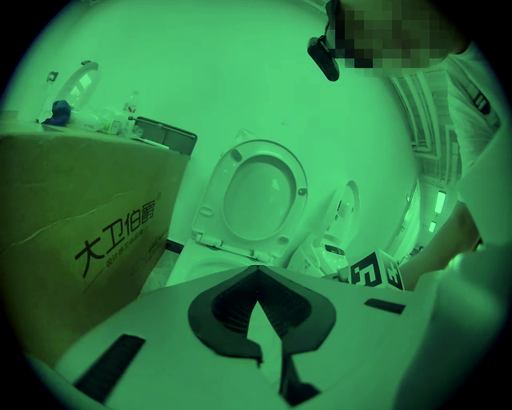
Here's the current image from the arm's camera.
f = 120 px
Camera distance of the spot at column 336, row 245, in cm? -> 81.5
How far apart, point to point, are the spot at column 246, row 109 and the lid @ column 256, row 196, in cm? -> 52.9
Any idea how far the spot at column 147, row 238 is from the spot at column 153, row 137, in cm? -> 40.9
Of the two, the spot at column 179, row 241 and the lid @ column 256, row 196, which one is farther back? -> spot at column 179, row 241
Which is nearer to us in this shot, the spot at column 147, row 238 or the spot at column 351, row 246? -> spot at column 147, row 238
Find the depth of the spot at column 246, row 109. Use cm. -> 56.6
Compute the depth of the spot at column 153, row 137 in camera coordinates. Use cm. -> 34.9
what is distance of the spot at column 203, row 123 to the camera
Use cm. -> 54.1
